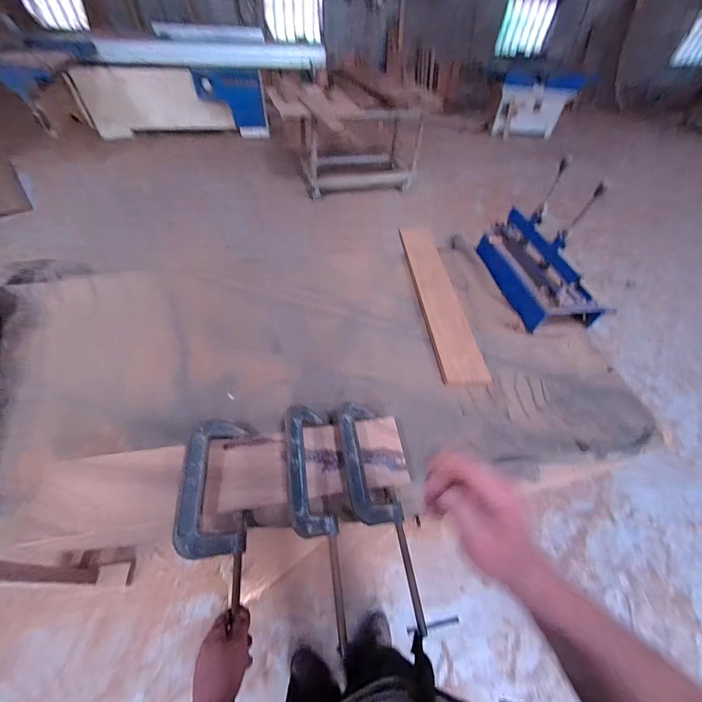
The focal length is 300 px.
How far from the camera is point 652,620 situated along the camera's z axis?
1.121 meters

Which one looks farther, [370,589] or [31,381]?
[370,589]

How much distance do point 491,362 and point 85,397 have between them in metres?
1.009

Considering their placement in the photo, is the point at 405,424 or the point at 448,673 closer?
the point at 405,424

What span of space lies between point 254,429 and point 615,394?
35.89 inches

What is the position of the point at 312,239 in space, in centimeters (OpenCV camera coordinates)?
(-34.6, -100.2, 273.9)

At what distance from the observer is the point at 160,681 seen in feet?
3.057

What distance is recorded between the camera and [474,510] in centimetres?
23.7

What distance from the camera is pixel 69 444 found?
61.5cm

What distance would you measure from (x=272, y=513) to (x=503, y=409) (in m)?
0.574

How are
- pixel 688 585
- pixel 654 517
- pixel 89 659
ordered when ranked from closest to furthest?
pixel 89 659, pixel 688 585, pixel 654 517

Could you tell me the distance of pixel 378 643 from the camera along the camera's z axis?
3.282 feet

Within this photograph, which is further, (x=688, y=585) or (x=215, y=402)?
(x=688, y=585)

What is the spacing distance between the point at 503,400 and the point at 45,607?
60.73 inches

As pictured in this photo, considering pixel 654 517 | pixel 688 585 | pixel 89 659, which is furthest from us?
pixel 654 517

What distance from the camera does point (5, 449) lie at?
0.602 metres

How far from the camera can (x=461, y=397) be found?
2.461ft

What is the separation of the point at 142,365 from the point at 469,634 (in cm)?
137.3

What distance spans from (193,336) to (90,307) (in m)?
0.324

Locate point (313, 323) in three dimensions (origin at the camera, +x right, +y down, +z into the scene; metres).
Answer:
(-0.106, -0.079, 0.865)

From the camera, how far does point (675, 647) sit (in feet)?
3.531

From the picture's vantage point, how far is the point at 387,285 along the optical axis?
101.9cm

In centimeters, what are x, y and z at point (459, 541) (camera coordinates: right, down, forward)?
(8.8, 15.6, 24.9)
